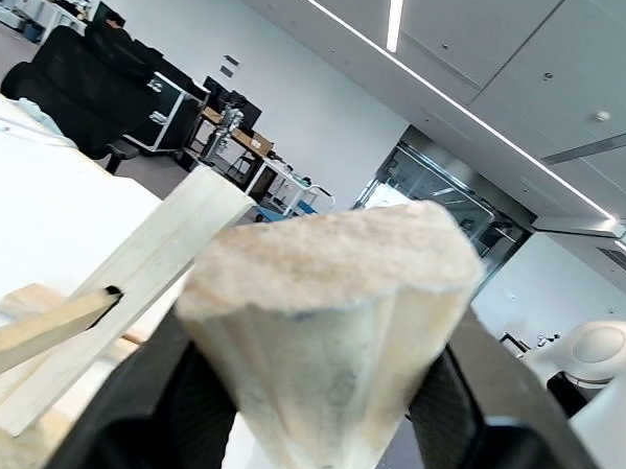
Q: Estimate the camera's range to the point at column 99, row 178. Reply in plain English.
A: I'd say 66.6 centimeters.
Q: The point at column 286, row 397 — depth? Reply in plain English.
A: 6.2 centimeters or so.
Q: I want to know how far the point at column 89, row 347 is from the camera. Reply in plain English.
A: Approximately 19.9 centimeters.
Q: which is nearer, the point at column 204, row 352 or the point at column 169, row 244
Reply in plain English.
A: Going with the point at column 204, row 352.
Q: what depth is the point at column 226, row 375 at
Reply in plain English.
A: Somewhere near 6.3 centimeters.
Q: What distance separates the point at column 117, row 153 from the camera? Reply in plain English.
A: 124.0 centimeters or so.
